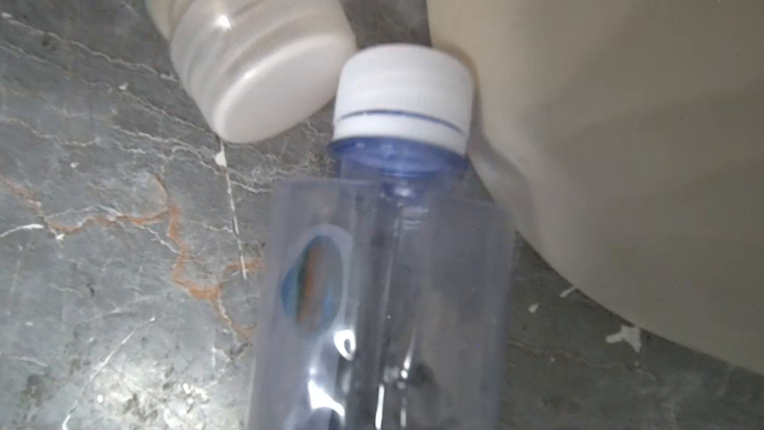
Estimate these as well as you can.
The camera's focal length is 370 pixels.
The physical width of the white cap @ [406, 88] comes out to 1.8 cm.
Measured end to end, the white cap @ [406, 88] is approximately 3.0 cm.
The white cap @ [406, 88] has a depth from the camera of 7.4 cm.
